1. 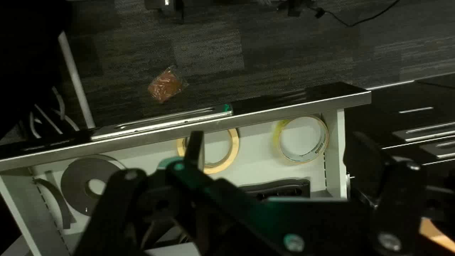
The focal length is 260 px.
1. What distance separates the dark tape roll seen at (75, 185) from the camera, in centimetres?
45.6 cm.
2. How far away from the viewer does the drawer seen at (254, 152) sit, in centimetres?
46.2 cm.
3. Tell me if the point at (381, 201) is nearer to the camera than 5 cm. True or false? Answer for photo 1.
False.
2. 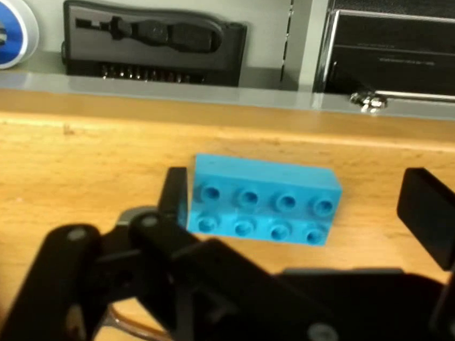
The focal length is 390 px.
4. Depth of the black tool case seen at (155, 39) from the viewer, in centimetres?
30.1 cm.
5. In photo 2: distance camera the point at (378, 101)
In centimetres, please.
23.8 cm.
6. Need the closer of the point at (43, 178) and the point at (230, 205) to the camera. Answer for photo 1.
The point at (230, 205).
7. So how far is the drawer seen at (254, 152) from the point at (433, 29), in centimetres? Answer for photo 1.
132.8 cm.
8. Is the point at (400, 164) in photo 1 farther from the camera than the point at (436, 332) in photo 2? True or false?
True.
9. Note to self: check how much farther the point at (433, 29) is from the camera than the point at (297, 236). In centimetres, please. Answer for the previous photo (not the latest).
118.4 cm.
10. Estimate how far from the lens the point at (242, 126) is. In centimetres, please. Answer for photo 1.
37.5 cm.
